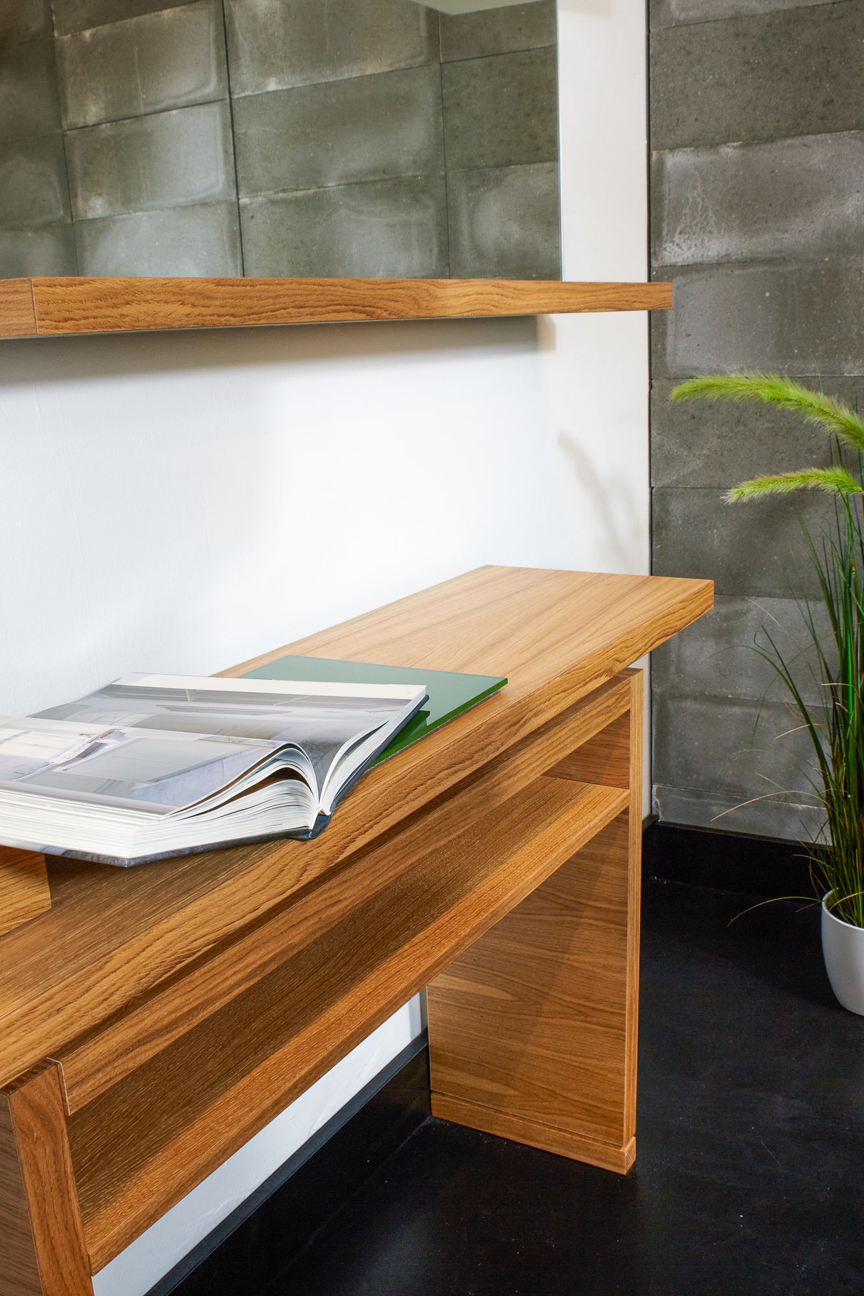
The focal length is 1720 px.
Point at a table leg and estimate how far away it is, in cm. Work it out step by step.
Position in the image: (556, 990)
Opposite edges: (517, 1138), (637, 671)
Size in the image = √((637 − 517)² + (1138 − 671)²) = 482 px
Real size ≈ 61.3 cm
Distance = focal length × real size / size in the image = 1720 × 61.3 / 482 = 218.7 cm
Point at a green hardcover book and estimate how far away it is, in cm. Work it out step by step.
Position in the image: (360, 671)
Opposite edges: (249, 671), (495, 692)
Size in the image = √((495 − 249)² + (692 − 671)²) = 247 px
Real size ≈ 22.2 cm
Distance = focal length × real size / size in the image = 1720 × 22.2 / 247 = 154.6 cm
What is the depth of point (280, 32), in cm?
168.9
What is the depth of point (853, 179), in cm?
263.9
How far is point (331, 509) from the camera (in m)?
1.939
